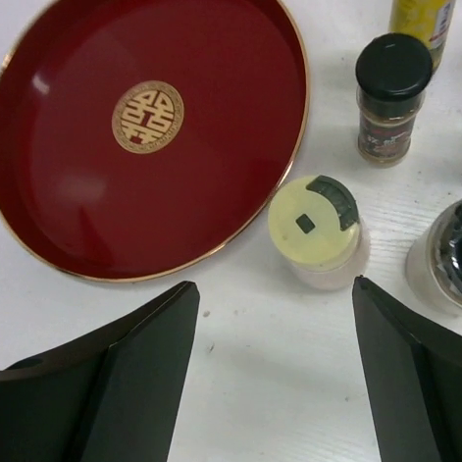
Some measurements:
I'd like to know the width of the gold emblem. Tell me briefly. Somewhere near 7.0 centimetres.
Which is closer to where the photo was taken from, the gold emblem or the yellow bottle? Tell me briefly. Looks like the yellow bottle.
Measure the gold emblem near <146, 122> to the yellow bottle near <424, 20>, straight line. Tell me briefly. Straight line: 24.0 centimetres.
